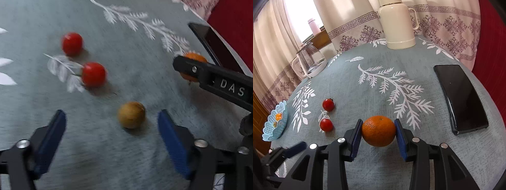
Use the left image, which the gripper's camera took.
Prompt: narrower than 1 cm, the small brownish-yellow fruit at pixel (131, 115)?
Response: No

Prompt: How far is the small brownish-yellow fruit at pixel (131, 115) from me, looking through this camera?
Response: ~14 cm

